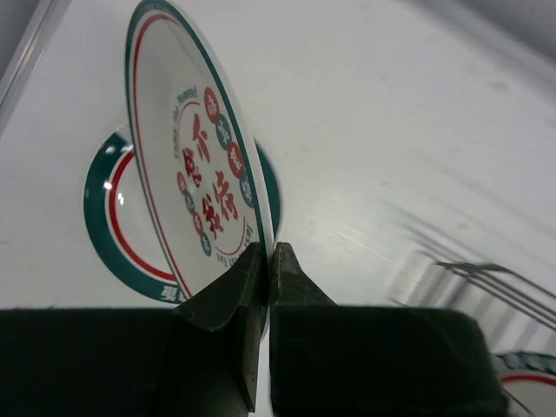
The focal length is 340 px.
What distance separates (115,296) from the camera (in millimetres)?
360

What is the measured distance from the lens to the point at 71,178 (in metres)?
0.346

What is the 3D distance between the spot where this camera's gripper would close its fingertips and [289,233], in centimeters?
20.4

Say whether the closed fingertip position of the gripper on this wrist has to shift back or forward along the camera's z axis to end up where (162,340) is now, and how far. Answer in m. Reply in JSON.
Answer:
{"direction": "back", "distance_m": 0.108}

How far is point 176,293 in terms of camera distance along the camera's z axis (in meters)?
0.350

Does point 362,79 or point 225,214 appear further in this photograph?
point 362,79

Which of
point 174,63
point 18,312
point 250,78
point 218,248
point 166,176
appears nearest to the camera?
point 18,312

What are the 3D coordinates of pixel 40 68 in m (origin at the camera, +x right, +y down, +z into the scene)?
(-0.239, -0.144, 0.333)

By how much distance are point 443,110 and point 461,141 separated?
36mm

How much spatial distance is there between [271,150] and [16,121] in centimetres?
26.0

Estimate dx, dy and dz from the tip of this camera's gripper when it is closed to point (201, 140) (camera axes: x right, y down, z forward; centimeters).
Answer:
(-3.7, -5.6, 3.5)

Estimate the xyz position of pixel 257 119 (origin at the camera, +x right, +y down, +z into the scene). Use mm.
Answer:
(-23, -94, 339)

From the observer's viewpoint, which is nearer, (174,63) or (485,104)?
(174,63)

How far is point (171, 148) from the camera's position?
0.213 meters

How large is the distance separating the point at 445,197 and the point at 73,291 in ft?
1.325

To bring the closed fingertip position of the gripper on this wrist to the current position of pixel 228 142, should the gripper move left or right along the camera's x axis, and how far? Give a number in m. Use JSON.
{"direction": "left", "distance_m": 0.019}

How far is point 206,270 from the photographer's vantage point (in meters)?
0.223

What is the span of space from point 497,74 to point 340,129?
164 mm

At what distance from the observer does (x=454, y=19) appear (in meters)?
0.328

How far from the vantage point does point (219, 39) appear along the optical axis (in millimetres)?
330

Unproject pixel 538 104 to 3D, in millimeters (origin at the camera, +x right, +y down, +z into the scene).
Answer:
(259, -109, 337)

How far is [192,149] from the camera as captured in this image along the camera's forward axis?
195 mm

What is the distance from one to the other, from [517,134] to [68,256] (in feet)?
1.580

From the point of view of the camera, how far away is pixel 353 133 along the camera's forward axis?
34.1 centimetres

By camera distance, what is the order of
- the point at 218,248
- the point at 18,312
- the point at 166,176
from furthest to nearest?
the point at 166,176
the point at 218,248
the point at 18,312

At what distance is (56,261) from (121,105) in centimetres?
17.8

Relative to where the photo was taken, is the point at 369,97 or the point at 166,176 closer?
the point at 166,176
